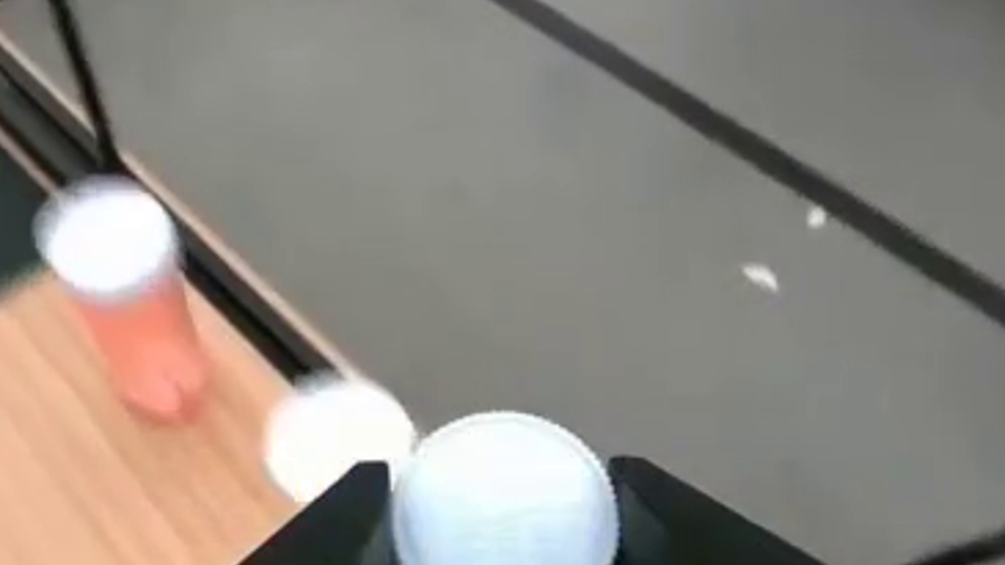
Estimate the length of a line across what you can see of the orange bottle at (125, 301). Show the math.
Real size ≈ 2.6 cm
Endpoints: (84, 325), (183, 270)
Size in the image = √((183 - 84)² + (325 - 270)²) = 113 px
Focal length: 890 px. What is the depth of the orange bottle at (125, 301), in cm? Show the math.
Depth = focal length · real size / size in the image = 890 · 2.6 / 113 = 20.5 cm
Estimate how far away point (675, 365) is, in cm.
131.2
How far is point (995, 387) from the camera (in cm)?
129.7
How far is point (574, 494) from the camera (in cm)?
10.3
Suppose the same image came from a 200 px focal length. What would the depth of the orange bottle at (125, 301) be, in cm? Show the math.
Depth = focal length · real size / size in the image = 200 · 2.6 / 113 = 4.6 cm
